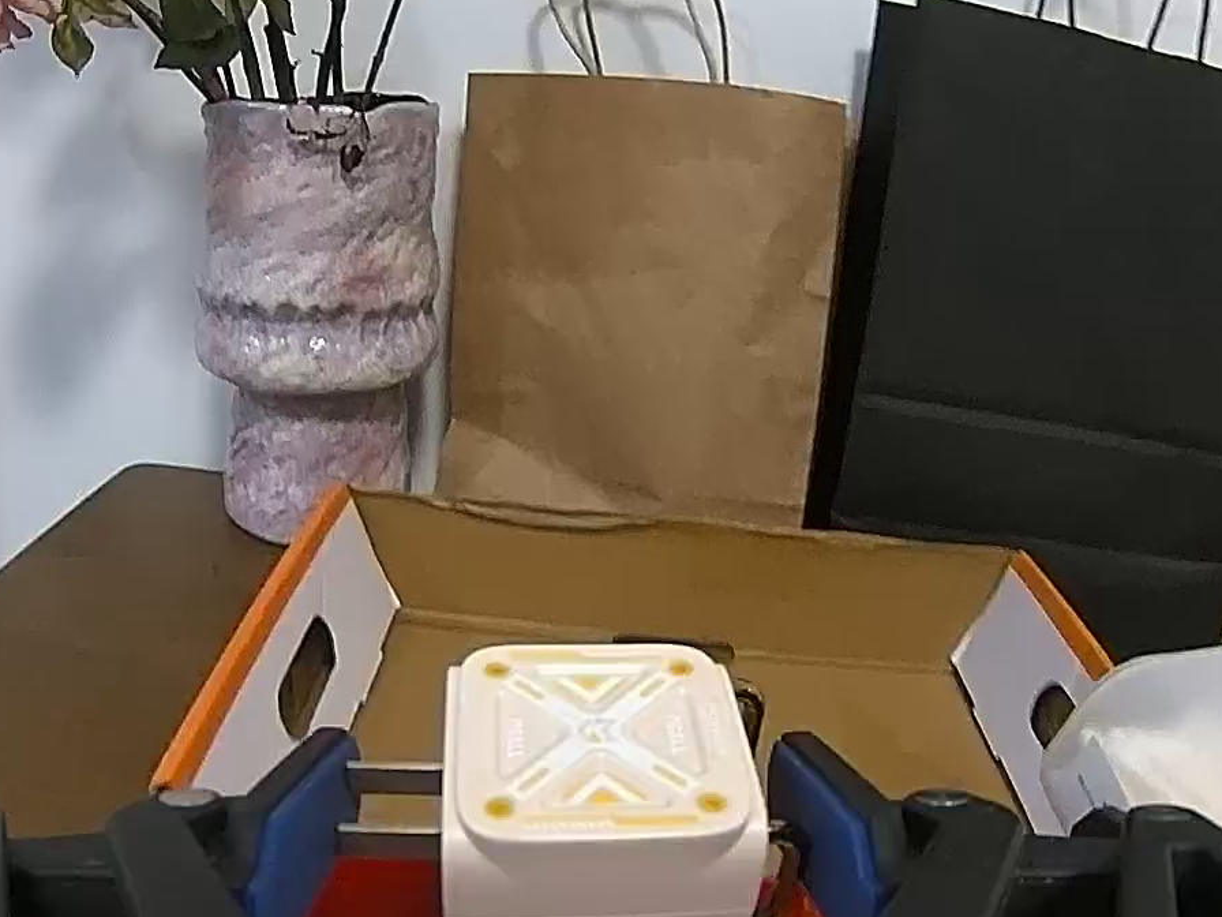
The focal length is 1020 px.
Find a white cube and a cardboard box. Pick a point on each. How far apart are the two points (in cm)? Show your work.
White cube: at (603, 792), depth ≈ 12.3 cm
Cardboard box: at (685, 573), depth ≈ 47.1 cm
Gap in the image plane ≈ 4.9 cm
Depth gap = 47.1 − 12.3 = 34.8 cm
Total distance = √(gap in the image plane² + depth gap²) = √(4.9² + 34.8²) = 35.1 cm
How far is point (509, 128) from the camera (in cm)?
52.2
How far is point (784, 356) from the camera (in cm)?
51.6
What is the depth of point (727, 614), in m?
0.478
